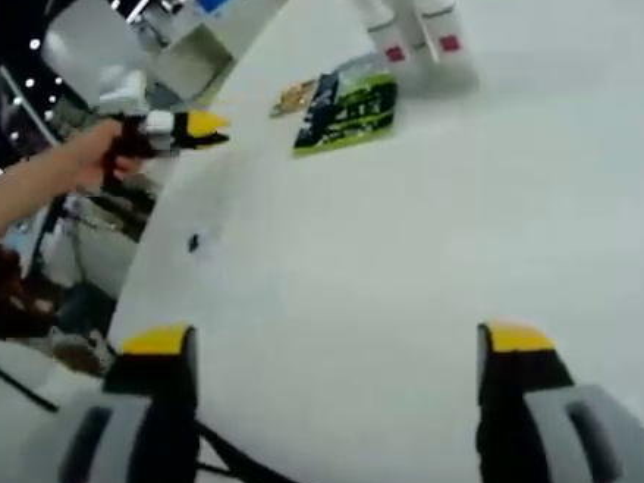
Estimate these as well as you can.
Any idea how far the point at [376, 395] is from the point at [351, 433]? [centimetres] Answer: 3cm
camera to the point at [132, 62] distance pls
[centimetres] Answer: 307cm
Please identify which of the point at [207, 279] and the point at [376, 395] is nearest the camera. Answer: the point at [376, 395]
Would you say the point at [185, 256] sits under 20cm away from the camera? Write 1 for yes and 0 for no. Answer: 0
